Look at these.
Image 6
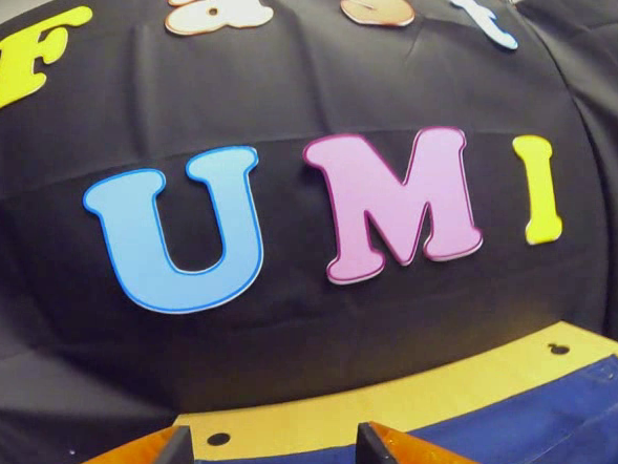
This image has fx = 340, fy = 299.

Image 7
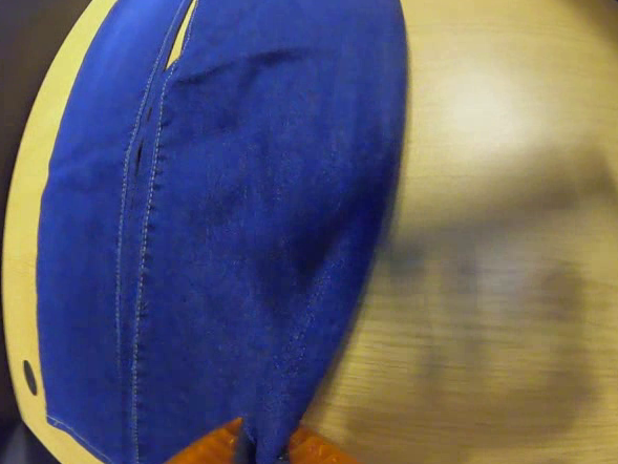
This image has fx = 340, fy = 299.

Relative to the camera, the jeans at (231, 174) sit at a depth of 15.0cm.
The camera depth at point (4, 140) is 35.1cm.
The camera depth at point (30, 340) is 27.9cm.
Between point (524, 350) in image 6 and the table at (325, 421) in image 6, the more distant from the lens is point (524, 350) in image 6.
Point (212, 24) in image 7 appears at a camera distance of 17.7cm.
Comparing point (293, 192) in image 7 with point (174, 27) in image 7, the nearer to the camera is point (293, 192) in image 7.
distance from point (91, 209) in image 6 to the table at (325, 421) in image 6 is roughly 66.7cm
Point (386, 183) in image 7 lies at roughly 12.2cm from the camera.
